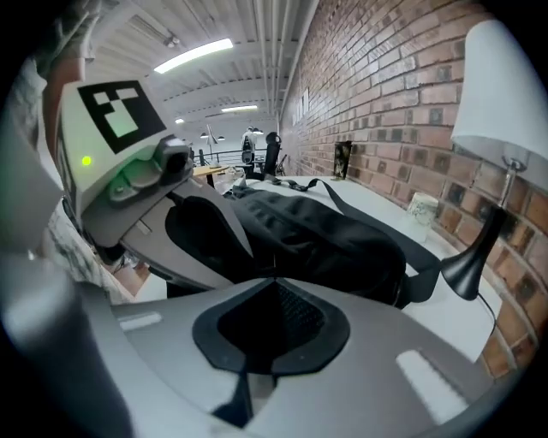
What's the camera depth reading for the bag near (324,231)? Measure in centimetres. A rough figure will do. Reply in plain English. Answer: In this image, the depth of the bag near (324,231) is roughly 12 cm.
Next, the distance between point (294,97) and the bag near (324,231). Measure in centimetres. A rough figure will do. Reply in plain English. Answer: From point (294,97) to the bag near (324,231) it is 264 cm.
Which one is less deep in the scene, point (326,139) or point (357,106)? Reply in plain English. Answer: For point (326,139) versus point (357,106), closer to the camera is point (357,106).
